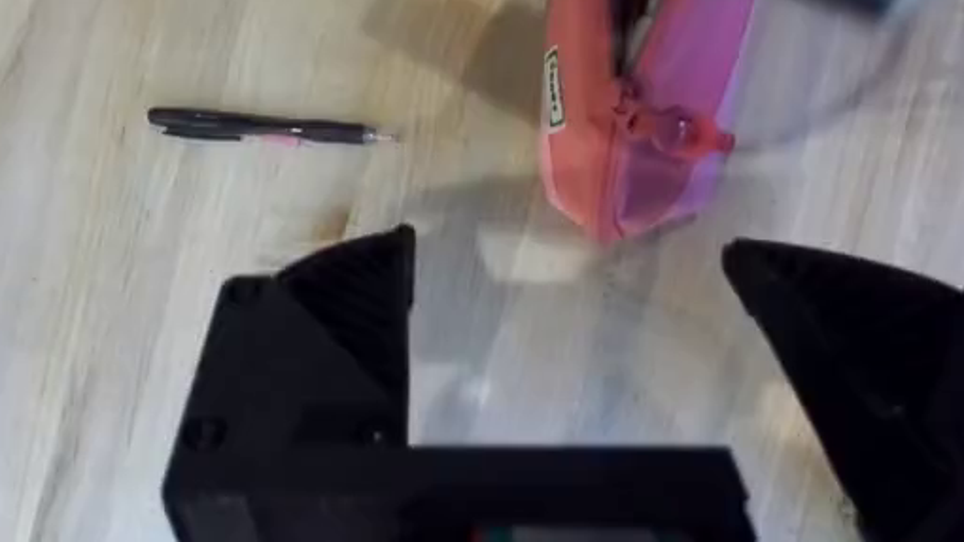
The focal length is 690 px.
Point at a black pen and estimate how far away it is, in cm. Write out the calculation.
Pixel: (205, 125)
Edge pixels: (147, 120), (394, 141)
Size in the image = sqrt((394 - 147)**2 + (141 - 120)**2) = 248 px
Actual size ~ 14.1 cm
Depth = focal length * actual size / size in the image = 690 * 14.1 / 248 = 39.2 cm
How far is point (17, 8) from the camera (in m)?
0.422
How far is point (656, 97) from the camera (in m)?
0.261
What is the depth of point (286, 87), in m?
0.382
